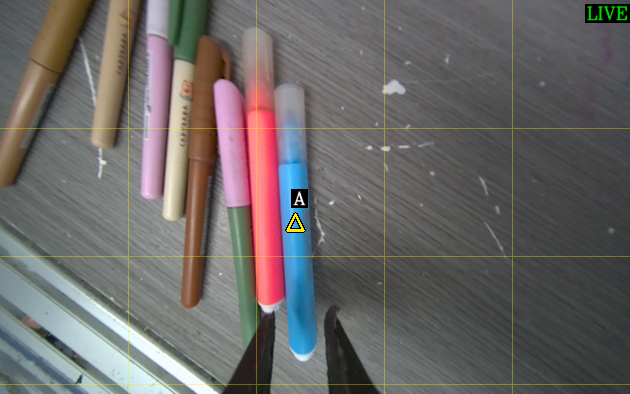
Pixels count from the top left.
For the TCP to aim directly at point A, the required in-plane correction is 0 inches left and 1 inch up.
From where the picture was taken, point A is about 4 inches away.
